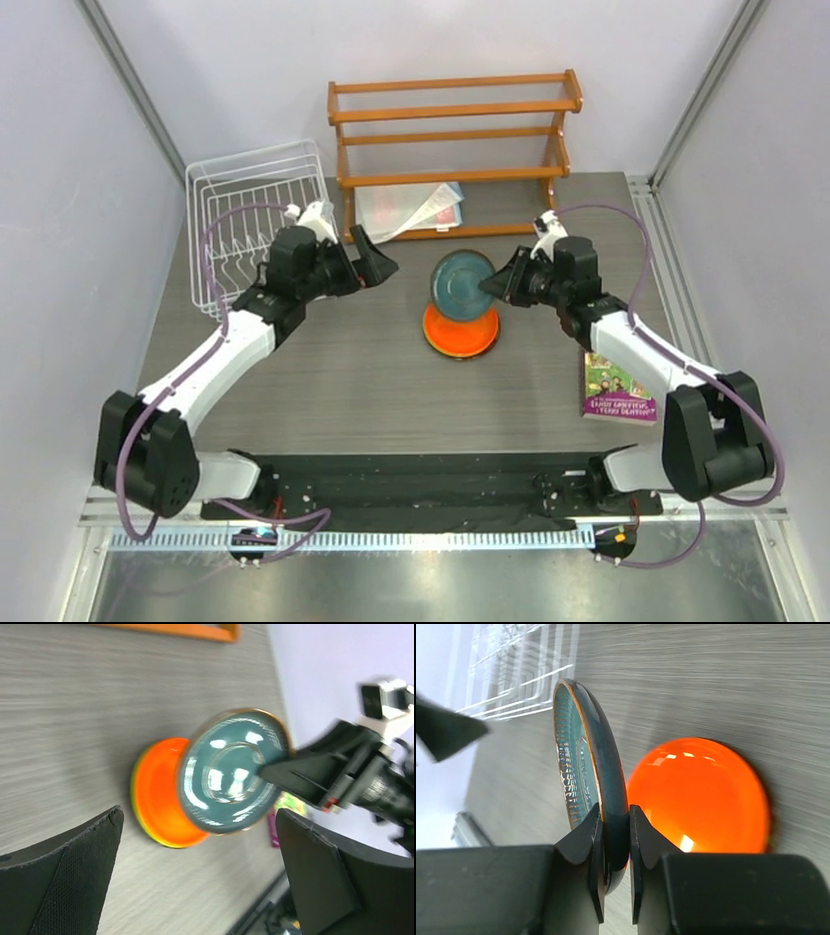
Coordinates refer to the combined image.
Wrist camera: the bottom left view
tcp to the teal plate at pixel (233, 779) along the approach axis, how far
3.6in

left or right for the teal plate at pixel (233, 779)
right

